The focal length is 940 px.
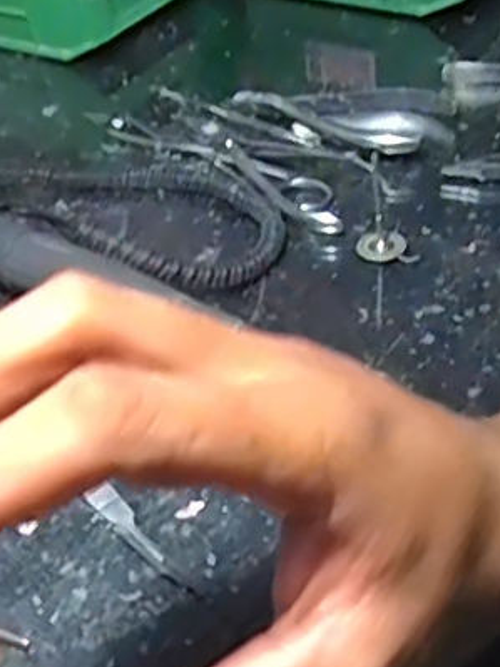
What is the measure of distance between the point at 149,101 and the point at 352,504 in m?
0.420

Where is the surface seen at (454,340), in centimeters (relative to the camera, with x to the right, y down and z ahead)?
(8.1, 0.3, 37.1)

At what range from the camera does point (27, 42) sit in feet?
2.022

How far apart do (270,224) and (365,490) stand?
260 mm

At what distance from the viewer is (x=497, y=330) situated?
14.60 inches

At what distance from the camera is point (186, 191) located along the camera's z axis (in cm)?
46.9

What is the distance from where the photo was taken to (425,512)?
0.182 m

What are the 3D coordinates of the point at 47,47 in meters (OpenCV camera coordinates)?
(-0.128, -0.181, 0.605)

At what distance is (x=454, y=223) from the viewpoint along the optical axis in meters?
0.427

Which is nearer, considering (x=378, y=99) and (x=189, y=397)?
(x=189, y=397)

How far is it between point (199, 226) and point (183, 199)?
0.081ft

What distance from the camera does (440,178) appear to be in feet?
1.514

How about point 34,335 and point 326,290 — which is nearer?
point 34,335

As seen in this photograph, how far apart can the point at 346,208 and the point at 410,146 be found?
4.6 centimetres

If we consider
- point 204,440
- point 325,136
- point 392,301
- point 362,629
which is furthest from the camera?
point 325,136

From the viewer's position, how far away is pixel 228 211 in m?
0.451

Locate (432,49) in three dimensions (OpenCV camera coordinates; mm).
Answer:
(116, -180, 599)

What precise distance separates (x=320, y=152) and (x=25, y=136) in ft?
0.574

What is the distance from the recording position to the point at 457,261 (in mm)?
406

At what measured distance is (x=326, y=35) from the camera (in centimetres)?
64.5

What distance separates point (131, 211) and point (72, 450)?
0.325m

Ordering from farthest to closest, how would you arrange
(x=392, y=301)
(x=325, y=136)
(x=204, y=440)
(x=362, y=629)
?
(x=325, y=136)
(x=392, y=301)
(x=362, y=629)
(x=204, y=440)

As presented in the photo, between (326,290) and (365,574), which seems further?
(326,290)
